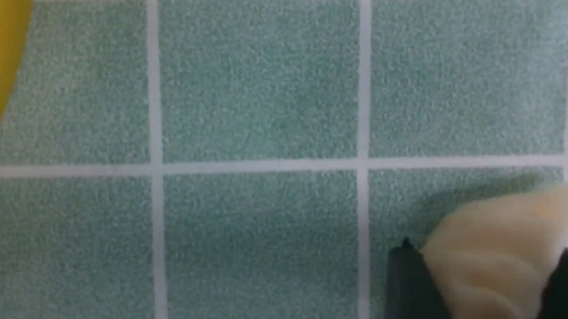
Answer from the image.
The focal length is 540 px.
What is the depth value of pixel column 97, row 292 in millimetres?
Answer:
136 mm.
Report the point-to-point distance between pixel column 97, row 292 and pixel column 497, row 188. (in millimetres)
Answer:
106 mm.
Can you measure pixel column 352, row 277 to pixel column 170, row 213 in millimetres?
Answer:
50 mm.
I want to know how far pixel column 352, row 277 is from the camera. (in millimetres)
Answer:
140 mm.
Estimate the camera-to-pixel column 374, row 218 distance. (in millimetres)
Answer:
139 mm.
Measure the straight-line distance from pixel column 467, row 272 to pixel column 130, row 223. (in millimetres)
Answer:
82 mm.
